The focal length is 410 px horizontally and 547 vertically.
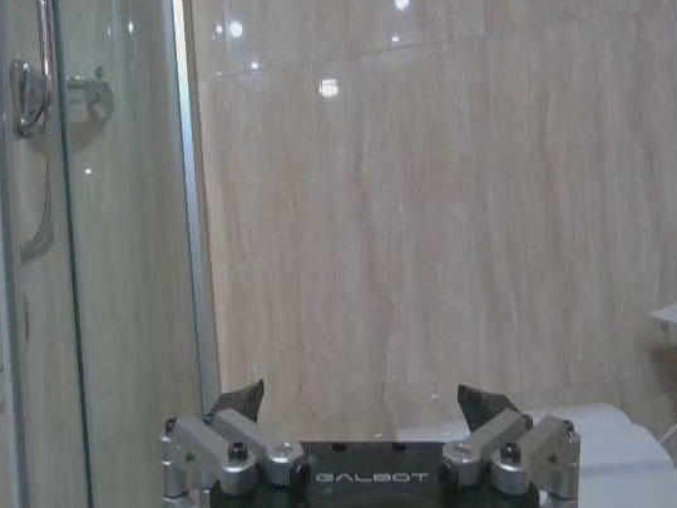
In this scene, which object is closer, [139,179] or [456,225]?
[139,179]

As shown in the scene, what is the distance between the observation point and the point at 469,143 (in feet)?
2.796

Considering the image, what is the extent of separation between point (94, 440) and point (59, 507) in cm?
6.5

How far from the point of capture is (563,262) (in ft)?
2.731

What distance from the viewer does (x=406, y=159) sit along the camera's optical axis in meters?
0.859

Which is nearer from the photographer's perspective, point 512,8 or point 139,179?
point 139,179

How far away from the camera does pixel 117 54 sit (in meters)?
0.672

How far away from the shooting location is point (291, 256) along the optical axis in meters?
0.868

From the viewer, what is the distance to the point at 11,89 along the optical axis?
0.467 m

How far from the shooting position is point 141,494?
0.636 meters

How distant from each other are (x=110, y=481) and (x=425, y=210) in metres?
0.651

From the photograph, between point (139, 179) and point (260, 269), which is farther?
point (260, 269)

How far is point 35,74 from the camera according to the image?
487 mm

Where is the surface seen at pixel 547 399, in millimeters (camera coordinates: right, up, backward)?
(433, -226, -825)

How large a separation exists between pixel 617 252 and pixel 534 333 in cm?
21.0

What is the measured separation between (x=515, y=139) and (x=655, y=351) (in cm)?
42.8

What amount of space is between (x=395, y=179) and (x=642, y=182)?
1.668 ft

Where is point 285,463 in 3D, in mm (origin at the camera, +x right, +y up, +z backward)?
(-17, -50, -128)

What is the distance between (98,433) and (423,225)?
2.058 ft

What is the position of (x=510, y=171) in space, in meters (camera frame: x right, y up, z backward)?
(0.361, 0.129, -0.846)

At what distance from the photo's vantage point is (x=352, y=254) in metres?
0.860
